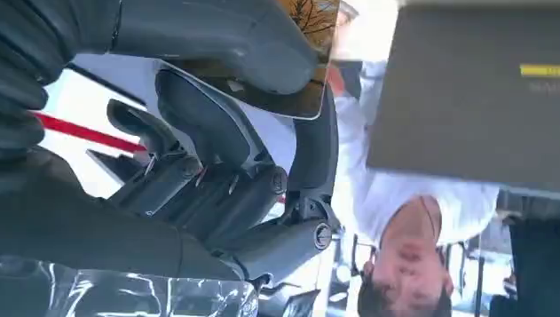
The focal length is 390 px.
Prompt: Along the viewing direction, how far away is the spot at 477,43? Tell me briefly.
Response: Roughly 42.2 cm.

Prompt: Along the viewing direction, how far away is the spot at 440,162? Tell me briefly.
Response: Roughly 35.9 cm.

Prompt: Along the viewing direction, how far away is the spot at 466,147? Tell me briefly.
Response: Roughly 36.1 cm.

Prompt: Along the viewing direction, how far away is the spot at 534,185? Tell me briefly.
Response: Roughly 32.4 cm.

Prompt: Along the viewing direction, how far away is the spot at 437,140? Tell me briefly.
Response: Roughly 37.2 cm.

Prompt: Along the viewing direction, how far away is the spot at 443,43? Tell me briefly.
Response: Roughly 43.4 cm.

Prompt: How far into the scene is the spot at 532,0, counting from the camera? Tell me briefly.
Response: Looks like 42.4 cm.

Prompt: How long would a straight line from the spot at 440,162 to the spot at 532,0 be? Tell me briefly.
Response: Best guess: 24.2 cm.

